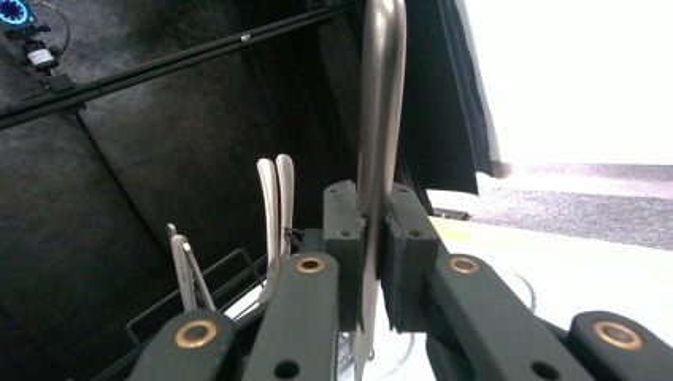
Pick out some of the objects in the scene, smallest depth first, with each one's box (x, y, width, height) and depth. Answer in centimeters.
- silver cutlery handle: [352, 0, 54, 381], 8.8 cm
- silver cutlery handle: [170, 235, 27, 76], 27.5 cm
- silver cutlery handle: [276, 154, 19, 105], 36.7 cm
- black metal rail: [0, 0, 352, 130], 82.3 cm

